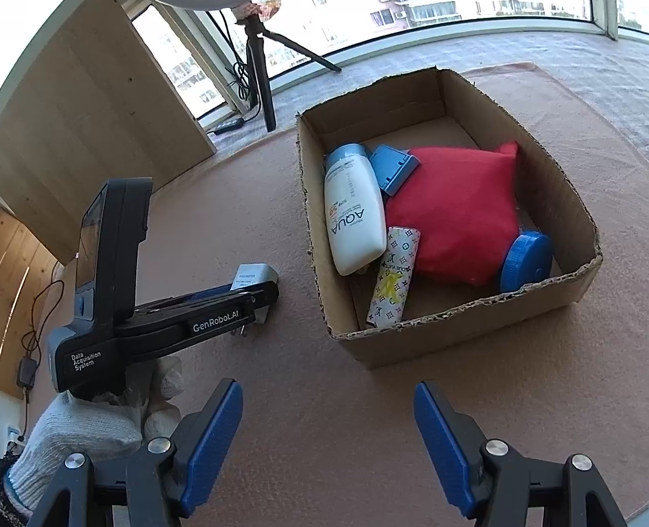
what is distance of point x=370, y=193 to the camera
Answer in m. 0.219
what is distance of point x=356, y=305 to the camera
Answer in m. 0.228
what is distance of point x=479, y=460 to the camera
Answer in m. 0.061
what is distance of point x=425, y=336 to the camera
Answer in m. 0.158
what is distance of point x=570, y=154 to the camera
Answer in m. 0.230
what is distance of point x=221, y=350 to the camera
Answer in m. 0.264
How far is it from point x=356, y=305 over to point x=221, y=350 (m)? 0.130
